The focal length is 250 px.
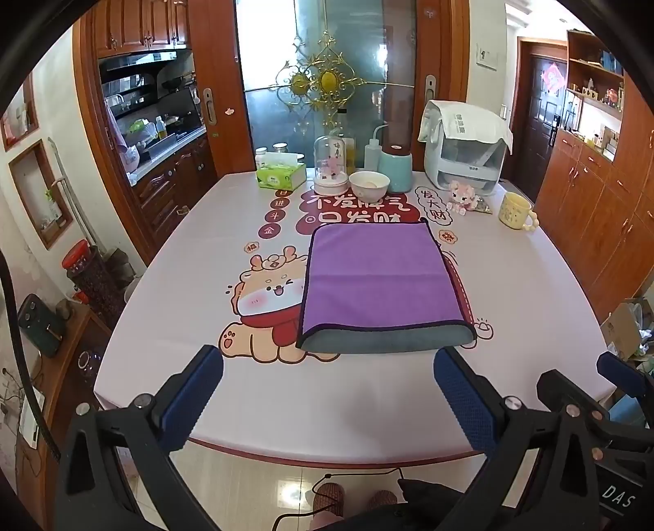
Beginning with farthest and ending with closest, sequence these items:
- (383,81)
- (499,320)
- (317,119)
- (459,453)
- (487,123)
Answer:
(317,119)
(383,81)
(487,123)
(499,320)
(459,453)

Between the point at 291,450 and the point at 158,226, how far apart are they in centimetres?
161.7

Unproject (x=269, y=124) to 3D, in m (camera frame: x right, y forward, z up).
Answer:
(-0.205, 0.786, 0.559)

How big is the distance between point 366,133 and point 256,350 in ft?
2.557

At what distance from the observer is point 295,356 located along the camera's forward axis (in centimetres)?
36.8

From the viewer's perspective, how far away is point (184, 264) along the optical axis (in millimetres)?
528

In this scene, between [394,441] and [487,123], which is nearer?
[394,441]

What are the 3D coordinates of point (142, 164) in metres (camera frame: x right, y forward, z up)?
(-1.191, 1.202, 0.731)

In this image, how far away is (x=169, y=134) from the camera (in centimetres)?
150.7

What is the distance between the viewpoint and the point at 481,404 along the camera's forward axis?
6.4 centimetres

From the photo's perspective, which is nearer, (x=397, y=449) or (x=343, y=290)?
(x=397, y=449)

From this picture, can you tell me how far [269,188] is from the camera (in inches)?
29.84

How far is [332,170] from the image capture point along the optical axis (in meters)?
0.683

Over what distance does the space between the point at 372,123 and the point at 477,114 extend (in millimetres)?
368

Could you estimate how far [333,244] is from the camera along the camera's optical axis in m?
0.540

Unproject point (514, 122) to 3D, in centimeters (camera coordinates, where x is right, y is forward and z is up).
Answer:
(243.1, 206.3, 197.6)

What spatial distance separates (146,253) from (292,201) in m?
1.123

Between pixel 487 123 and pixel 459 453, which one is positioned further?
pixel 487 123

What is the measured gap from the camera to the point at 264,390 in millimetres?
331

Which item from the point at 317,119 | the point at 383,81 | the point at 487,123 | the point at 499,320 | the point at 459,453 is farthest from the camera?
the point at 317,119

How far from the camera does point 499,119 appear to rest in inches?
20.61

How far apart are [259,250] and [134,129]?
161.3 centimetres

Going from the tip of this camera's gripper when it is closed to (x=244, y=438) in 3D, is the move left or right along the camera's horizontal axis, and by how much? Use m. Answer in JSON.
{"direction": "left", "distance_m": 0.110}

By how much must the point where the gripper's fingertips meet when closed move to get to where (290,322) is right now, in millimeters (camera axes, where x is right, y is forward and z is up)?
(-57, 282, -41)

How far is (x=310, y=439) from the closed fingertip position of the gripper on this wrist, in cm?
23.5

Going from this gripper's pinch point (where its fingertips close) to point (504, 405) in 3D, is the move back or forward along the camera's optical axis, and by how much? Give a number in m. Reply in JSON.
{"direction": "back", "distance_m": 0.071}

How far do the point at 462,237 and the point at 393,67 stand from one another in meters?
0.614
